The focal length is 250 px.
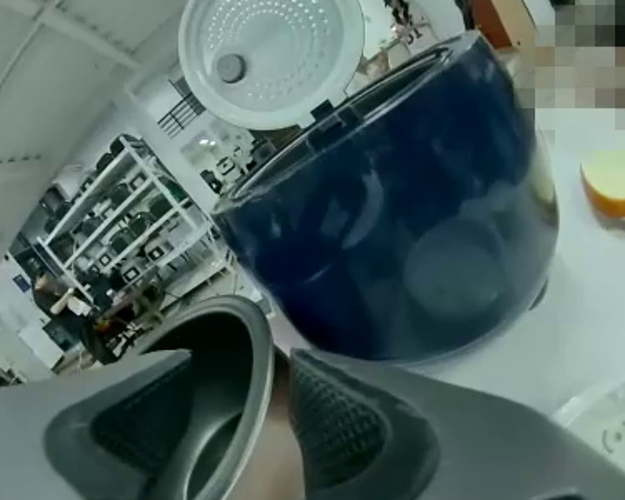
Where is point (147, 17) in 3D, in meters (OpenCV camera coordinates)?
(-1.567, -2.492, 1.617)

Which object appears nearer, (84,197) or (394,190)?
(394,190)

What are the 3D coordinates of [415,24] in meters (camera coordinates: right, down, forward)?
(1.470, -2.667, 2.467)

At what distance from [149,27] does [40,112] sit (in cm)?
160.9

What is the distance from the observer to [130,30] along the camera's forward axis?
5.274ft

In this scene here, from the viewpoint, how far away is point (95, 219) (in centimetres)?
239.0

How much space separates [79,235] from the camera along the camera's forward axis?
245.5 cm

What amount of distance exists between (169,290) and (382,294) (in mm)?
3230

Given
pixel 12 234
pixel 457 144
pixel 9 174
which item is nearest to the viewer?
pixel 457 144

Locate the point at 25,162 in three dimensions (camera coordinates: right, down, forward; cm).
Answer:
(-360.1, -109.2, 175.7)

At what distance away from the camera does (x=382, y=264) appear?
138 mm

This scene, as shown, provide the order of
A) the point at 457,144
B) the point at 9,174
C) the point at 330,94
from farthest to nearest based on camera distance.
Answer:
1. the point at 9,174
2. the point at 330,94
3. the point at 457,144

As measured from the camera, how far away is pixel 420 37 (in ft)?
8.280

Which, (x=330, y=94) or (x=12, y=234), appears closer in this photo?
(x=330, y=94)

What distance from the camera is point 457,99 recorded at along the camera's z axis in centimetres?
9.7

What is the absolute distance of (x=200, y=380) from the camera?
9.47 inches

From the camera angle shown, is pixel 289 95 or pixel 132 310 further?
pixel 132 310

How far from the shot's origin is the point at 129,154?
208.2 cm

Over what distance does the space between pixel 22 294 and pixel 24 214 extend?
2263 millimetres

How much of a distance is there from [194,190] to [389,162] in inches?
122.42

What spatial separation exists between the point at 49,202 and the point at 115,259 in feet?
7.690

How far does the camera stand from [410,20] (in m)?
2.470

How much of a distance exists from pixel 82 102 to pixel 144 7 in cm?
148.4
